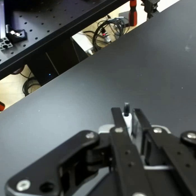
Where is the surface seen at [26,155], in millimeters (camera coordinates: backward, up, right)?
(-400, -114, -142)

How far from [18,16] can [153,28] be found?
320 millimetres

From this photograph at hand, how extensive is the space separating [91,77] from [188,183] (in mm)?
390

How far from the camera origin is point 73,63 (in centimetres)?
60.2

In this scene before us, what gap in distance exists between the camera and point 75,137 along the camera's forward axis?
12.0 centimetres

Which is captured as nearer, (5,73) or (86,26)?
(5,73)

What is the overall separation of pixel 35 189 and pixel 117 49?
43.2 centimetres

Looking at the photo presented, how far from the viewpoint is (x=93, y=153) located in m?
0.118

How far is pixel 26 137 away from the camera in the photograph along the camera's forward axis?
41.7 cm

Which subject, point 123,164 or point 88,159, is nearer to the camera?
point 123,164

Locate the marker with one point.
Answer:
(127, 119)

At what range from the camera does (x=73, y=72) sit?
469 millimetres

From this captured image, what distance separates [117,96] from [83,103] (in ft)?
0.237

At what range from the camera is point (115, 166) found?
3.60 inches

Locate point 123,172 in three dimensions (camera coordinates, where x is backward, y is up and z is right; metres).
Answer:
(-0.084, -0.030, 0.010)

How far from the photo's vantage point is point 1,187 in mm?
380

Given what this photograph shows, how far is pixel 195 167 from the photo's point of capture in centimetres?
8.9

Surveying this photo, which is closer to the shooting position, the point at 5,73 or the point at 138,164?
the point at 138,164
